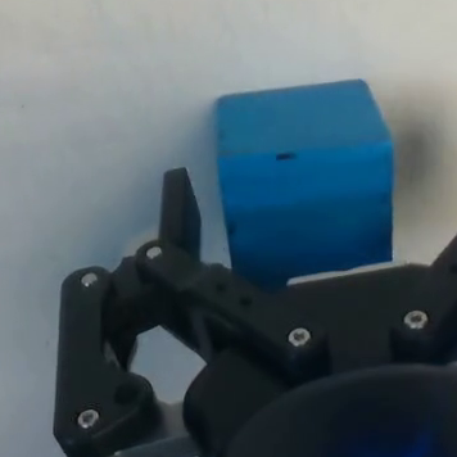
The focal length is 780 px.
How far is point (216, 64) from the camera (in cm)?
25.9
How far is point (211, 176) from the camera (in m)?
0.282
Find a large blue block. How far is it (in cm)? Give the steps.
Location: (307, 152)
Edges: (223, 195), (392, 174)
Size in pixels = √((392 - 223)² + (195 - 174)²) = 170 px
True size ≈ 4.7 cm
Distance from the camera = focal length · true size / size in pixels = 780 · 4.7 / 170 = 21.6 cm
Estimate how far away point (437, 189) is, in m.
0.283
